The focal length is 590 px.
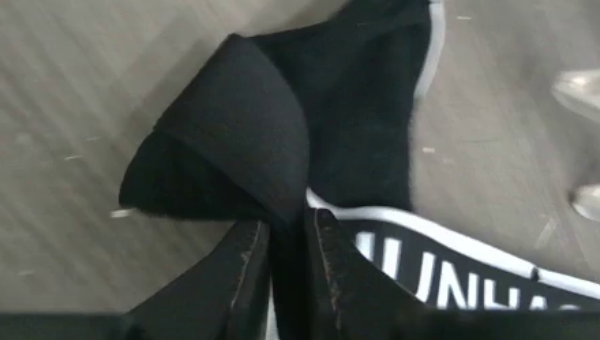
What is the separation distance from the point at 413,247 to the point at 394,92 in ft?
0.157

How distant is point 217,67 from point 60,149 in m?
0.042

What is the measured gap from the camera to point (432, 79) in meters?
0.211

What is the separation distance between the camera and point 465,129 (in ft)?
0.732

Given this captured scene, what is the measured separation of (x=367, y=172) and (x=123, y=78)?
0.073 metres

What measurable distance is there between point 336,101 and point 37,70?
0.078 meters

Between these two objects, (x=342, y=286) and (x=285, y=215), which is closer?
(x=342, y=286)

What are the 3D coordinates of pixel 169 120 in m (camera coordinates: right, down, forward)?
(-0.030, -0.011, 0.137)

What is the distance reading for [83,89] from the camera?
14.2 cm

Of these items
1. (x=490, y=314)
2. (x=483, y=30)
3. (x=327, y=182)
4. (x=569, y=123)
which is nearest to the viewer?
(x=490, y=314)

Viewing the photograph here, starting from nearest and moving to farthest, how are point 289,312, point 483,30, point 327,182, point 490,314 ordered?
point 490,314, point 289,312, point 327,182, point 483,30

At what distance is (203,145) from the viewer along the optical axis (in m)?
0.134

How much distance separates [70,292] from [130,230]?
0.068ft

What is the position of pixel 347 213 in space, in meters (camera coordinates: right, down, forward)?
(0.013, 0.012, 0.170)

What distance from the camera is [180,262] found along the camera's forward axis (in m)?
0.161

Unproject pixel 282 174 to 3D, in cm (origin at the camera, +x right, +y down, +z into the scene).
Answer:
(-0.4, 0.1, 14.0)

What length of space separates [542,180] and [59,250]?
198 millimetres

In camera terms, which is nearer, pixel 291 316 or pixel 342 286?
pixel 342 286

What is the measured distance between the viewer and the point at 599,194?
0.851 feet

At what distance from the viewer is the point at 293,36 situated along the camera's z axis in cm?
16.1

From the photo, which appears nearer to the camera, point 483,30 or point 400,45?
point 400,45

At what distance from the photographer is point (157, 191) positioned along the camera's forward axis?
145 millimetres

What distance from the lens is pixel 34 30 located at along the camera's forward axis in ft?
0.441
